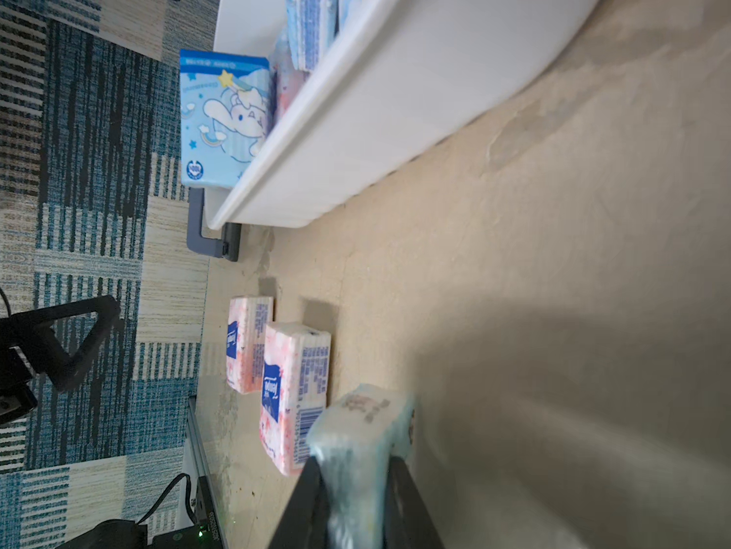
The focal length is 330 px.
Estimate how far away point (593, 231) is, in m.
0.088
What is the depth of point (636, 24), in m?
0.083
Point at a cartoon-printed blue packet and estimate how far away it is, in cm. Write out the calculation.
Pixel: (225, 82)
Edge pixels: (180, 119), (270, 119)
Apparent size = 270 - 180 = 90 px
Physical size ≈ 5.5 cm
Distance = focal length * physical size / apparent size = 330 * 5.5 / 90 = 20.2 cm
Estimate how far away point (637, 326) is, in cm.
7.9
